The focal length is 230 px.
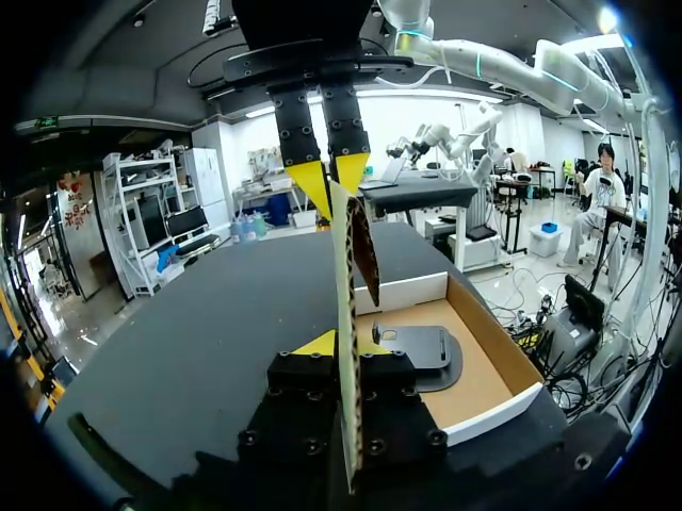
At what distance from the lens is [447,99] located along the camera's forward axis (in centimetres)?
396.5

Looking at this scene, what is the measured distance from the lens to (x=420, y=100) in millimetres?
4022

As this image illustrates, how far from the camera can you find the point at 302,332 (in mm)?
264

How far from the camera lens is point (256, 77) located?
0.324 feet

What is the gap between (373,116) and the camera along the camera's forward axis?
13.668 feet

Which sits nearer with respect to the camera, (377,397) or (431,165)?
(377,397)

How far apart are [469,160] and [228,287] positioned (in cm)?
207.9

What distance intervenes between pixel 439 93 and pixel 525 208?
3144 mm

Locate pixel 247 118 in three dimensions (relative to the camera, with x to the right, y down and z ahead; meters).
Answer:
(-2.181, -3.019, 4.204)

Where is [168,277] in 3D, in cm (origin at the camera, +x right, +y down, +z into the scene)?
(-215.4, 34.0, 216.8)

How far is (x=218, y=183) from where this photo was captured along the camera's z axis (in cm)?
393.8

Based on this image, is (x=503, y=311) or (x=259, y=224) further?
(x=259, y=224)

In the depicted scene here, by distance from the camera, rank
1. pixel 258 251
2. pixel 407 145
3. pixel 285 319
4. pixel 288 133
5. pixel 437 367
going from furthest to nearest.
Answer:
pixel 407 145
pixel 258 251
pixel 285 319
pixel 437 367
pixel 288 133

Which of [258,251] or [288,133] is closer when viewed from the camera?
[288,133]

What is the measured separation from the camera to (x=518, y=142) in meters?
3.950

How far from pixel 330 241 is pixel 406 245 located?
0.204 metres

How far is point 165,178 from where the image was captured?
98.43 inches

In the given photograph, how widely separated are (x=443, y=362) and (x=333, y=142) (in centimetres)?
19.5

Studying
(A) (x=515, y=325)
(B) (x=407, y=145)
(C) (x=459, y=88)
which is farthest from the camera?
(C) (x=459, y=88)

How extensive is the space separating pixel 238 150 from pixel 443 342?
18.013ft

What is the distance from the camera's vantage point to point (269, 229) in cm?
431.4

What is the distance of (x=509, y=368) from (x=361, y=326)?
0.551ft

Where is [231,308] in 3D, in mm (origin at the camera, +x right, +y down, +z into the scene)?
(-185, 97, 335)
